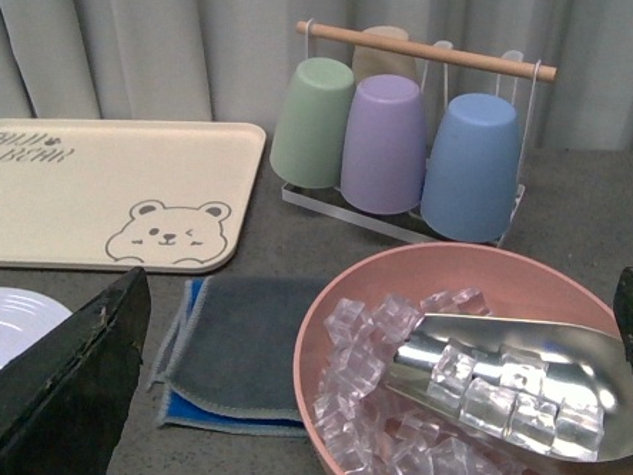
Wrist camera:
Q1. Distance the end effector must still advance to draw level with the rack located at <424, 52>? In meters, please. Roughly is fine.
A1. 0.42 meters

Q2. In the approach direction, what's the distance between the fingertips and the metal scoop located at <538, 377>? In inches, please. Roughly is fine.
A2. 5 inches

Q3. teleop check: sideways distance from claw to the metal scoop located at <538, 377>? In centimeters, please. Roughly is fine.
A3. 11 centimeters right

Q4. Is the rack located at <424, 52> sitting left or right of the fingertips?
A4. right

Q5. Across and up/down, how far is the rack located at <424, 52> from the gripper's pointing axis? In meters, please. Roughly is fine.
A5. 0.08 meters right / 0.11 meters down

